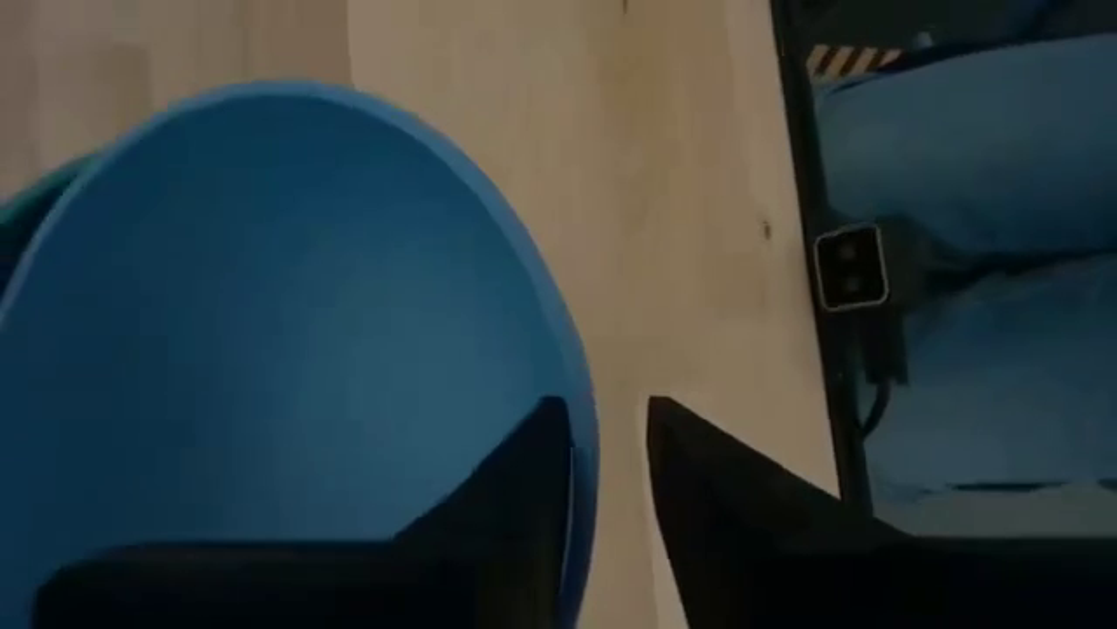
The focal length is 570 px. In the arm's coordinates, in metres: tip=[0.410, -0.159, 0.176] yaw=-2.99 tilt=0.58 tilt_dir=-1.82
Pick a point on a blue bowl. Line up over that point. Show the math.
Blue bowl: pixel (262, 332)
Spot straight below the gripper: (496, 420)
Error right in the image ≈ -0.079 m
Error up in the image ≈ 0.024 m
Image right, in the arm's axes = (cos(yaw), sin(yaw)) = (cos(-2.99), sin(-2.99)) = (-0.989, -0.151)
Image up, in the arm's axes = (-sin(yaw), cos(yaw)) = (0.151, -0.989)
Move = error right × image right + error up × image up = -0.079 × (-0.989, -0.151) + 0.024 × (0.151, -0.989) = (0.082, -0.012) m
Goal = tip + move = (0.410, -0.159) + (0.082, -0.012) = (0.492, -0.171) m
Distance to move = √(0.082² + (-0.012)²) = 0.083 m
Lined up to begin with (within 0.02 m)? 0.083 ≥ 0.02, so no
